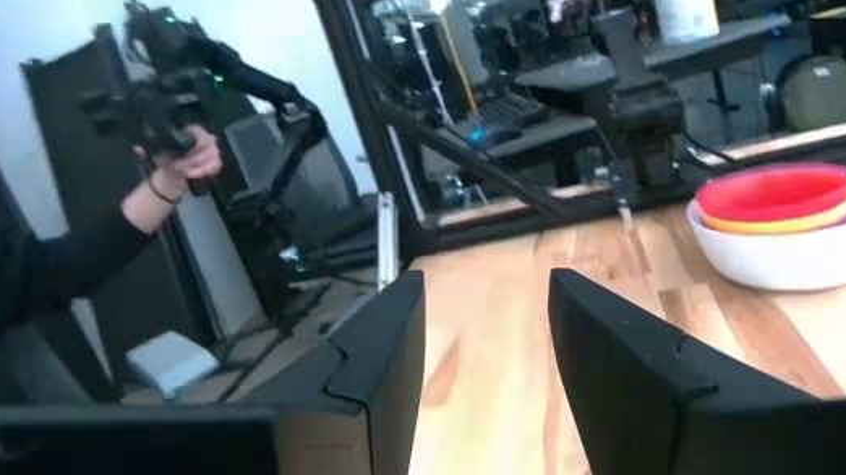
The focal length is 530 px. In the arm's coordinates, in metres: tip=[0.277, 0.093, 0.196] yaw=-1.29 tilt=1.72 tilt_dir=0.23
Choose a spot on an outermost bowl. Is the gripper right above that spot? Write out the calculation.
Outermost bowl: at (799, 256)
Where the gripper would land: below the image
Offset right in the image: about 0.229 m
Offset up in the image: about 0.289 m
Image right, in the arm's axes = (cos(yaw), sin(yaw)) = (cos(-1.29), sin(-1.29)) = (0.277, -0.961)
Image up, in the arm's axes = (-sin(yaw), cos(yaw)) = (0.961, 0.277)
Move = offset right * image right + offset up * image up = 0.229 * (0.277, -0.961) + 0.289 * (0.961, 0.277) = (0.341, -0.140) m
New position = tip + move = (0.277, 0.093) + (0.341, -0.140) = (0.618, -0.047) m
Distance to move = sqrt(0.341^2 + (-0.140)^2) = 0.369 m
Lined up (within 0.02 m)? 0.369 >= 0.02, so no
